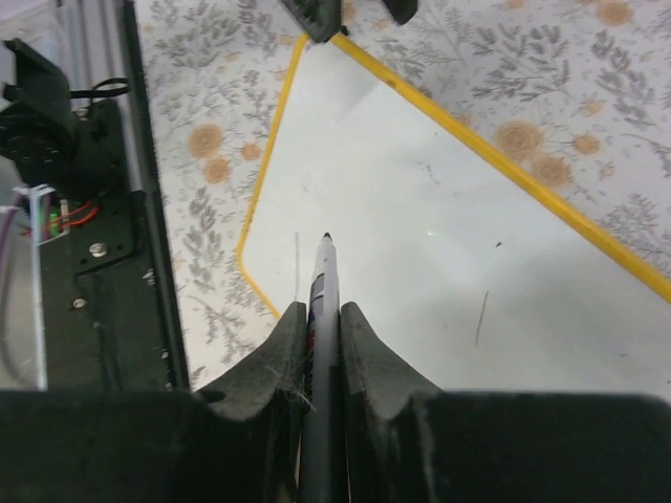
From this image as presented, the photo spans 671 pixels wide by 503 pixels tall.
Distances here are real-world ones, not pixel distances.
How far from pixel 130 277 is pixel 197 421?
43.5 centimetres

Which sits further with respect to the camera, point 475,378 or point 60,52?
point 60,52

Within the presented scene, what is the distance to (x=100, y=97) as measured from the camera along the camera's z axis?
1.663ft

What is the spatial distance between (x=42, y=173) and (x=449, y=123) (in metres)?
0.36

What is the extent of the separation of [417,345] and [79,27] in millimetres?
584

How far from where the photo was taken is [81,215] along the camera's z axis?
456 mm

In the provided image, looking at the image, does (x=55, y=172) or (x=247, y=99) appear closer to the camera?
(x=55, y=172)

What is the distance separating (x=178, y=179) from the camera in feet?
1.50

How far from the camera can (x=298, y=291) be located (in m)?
0.33

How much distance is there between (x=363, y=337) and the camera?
4.31 inches

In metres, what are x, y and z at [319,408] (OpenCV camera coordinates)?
(-0.003, 0.033, 0.096)

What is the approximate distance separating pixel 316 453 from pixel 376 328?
8.02 inches

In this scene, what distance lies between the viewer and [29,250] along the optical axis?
1.521 ft

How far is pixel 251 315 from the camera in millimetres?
396

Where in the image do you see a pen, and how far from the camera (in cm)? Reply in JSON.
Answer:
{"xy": [324, 274], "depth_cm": 15.5}

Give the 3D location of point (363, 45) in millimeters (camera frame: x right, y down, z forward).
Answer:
(29, -213, 470)

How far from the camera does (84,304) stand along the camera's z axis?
16.75 inches

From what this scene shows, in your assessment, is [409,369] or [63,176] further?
[63,176]
